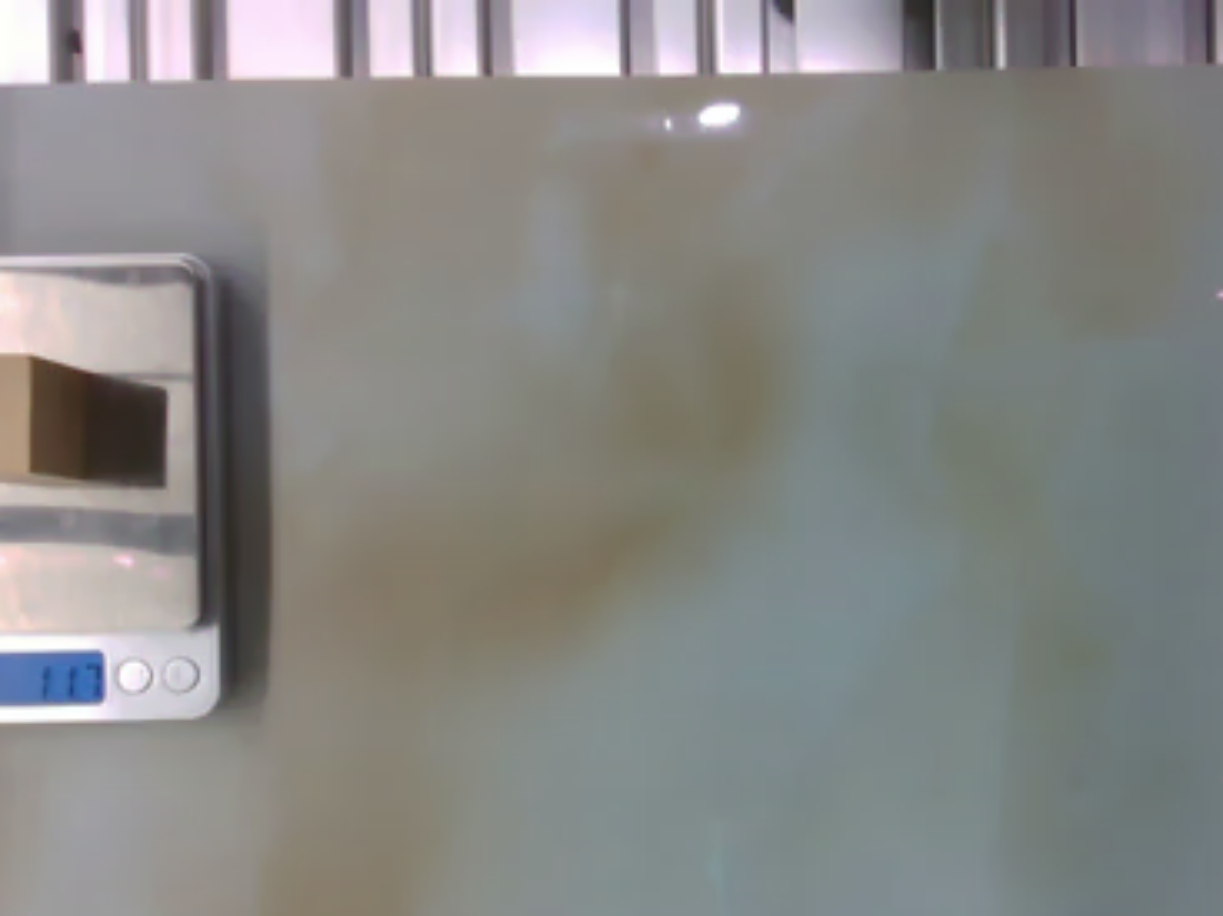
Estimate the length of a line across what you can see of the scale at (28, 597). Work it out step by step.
True size: about 12.3 cm
Edge pixels: (20, 261), (27, 721)
Size in the image = sqrt((27 - 20)^2 + (721 - 261)^2) = 460 px
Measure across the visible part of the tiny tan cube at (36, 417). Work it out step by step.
True size: about 3.0 cm
Edge pixels: (36, 358), (36, 481)
Size in the image = 481 - 358 = 123 px
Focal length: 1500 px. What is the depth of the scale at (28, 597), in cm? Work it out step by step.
Depth = focal length * true size / size in the image = 1500 * 12.3 / 460 = 40.1 cm
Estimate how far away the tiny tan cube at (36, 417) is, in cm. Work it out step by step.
Depth = focal length * true size / size in the image = 1500 * 3.0 / 123 = 36.6 cm
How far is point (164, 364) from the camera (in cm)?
40.6
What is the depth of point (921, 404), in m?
0.422
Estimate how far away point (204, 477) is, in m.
0.408
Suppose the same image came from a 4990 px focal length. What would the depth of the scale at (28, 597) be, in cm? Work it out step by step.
Depth = focal length * true size / size in the image = 4990 * 12.3 / 460 = 133.4 cm
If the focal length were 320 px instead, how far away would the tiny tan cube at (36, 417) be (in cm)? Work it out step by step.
Depth = focal length * true size / size in the image = 320 * 3.0 / 123 = 7.8 cm
